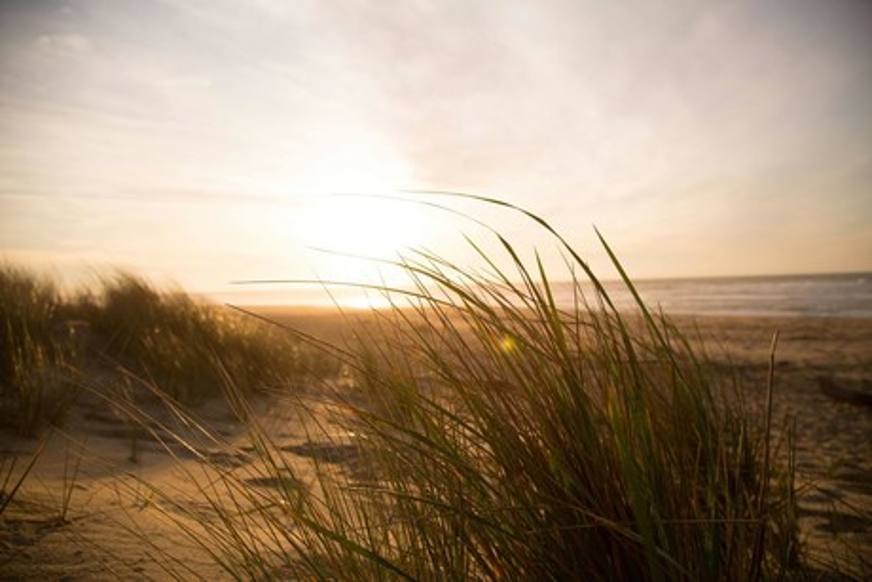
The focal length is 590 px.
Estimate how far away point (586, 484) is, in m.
1.69
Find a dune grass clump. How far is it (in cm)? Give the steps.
Location: (188, 342)
Endpoints: (91, 313), (300, 374)
Span in the image = sqrt((300 - 91)**2 + (374 - 313)**2) = 218 px
Actual span ~ 180.0 cm
Distance from the camera = focal length * actual span / span in the image = 590 * 180.0 / 218 = 487.2 cm
